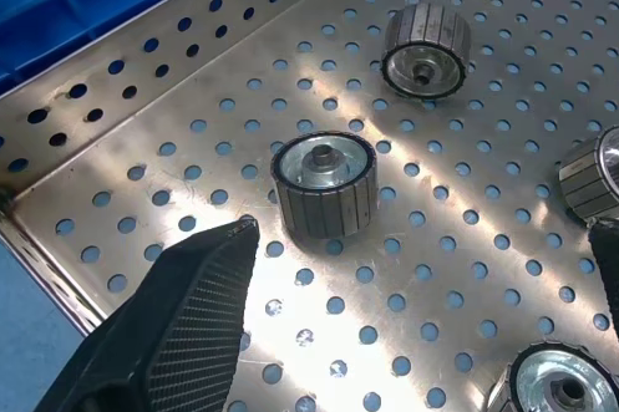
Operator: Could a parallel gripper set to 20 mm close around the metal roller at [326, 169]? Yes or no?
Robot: no
